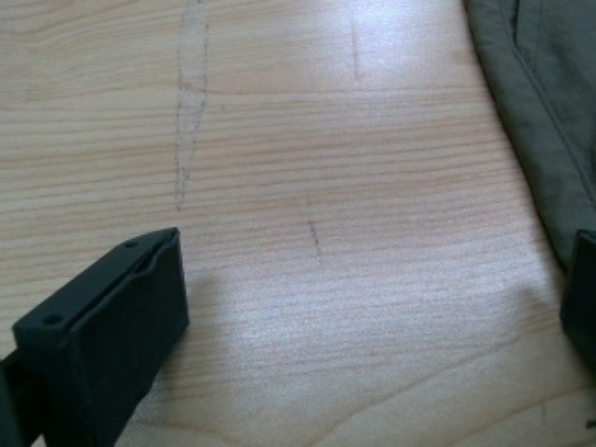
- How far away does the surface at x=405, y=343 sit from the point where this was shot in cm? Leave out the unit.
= 9.4
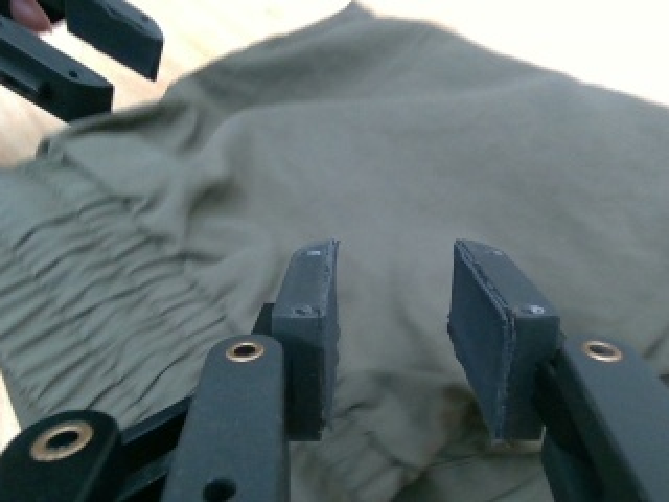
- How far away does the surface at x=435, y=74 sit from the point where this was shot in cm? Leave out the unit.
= 23.0
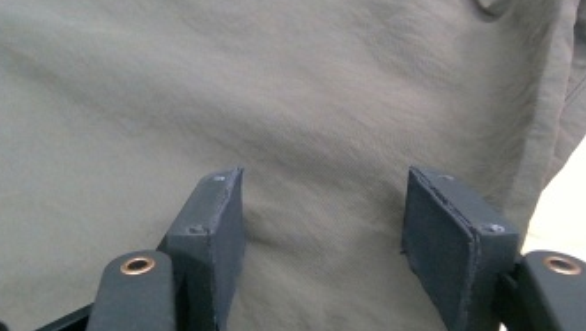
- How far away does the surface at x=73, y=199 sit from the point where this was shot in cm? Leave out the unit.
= 14.6
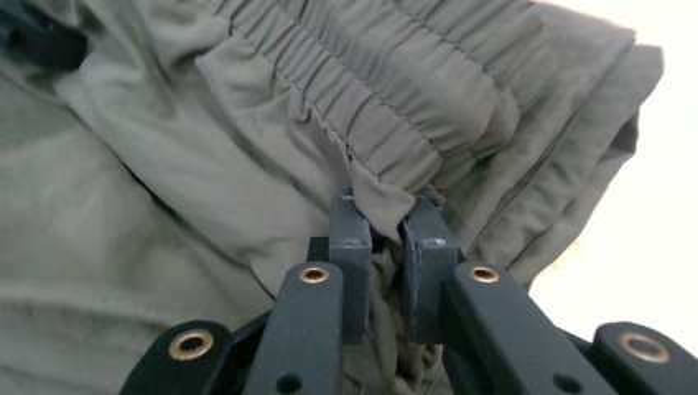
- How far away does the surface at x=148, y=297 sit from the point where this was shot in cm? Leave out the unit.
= 11.2
